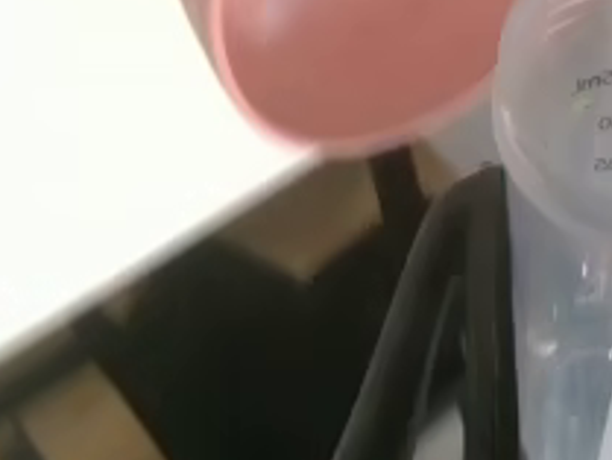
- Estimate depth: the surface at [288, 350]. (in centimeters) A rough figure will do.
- Close to 106 cm.
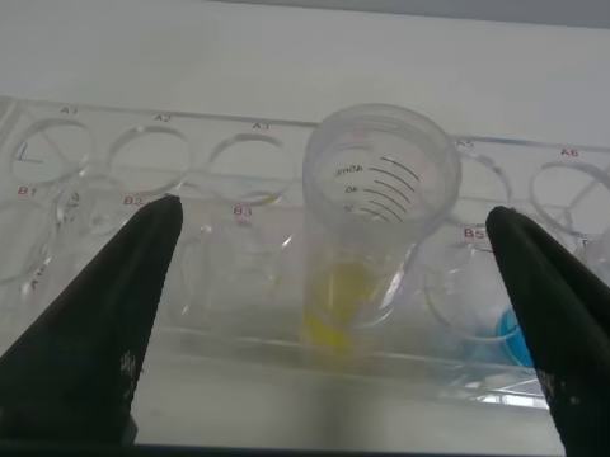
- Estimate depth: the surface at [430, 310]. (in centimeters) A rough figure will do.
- Close to 18 cm.
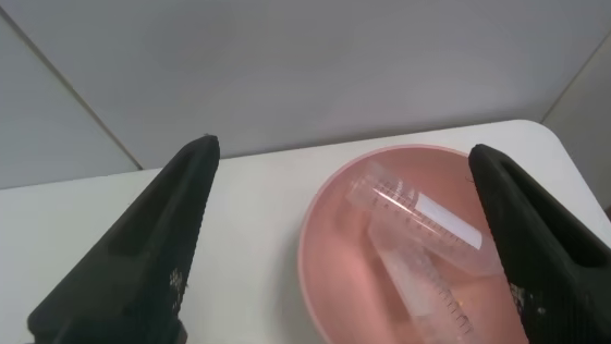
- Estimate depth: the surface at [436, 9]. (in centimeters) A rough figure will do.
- Close to 22 cm.
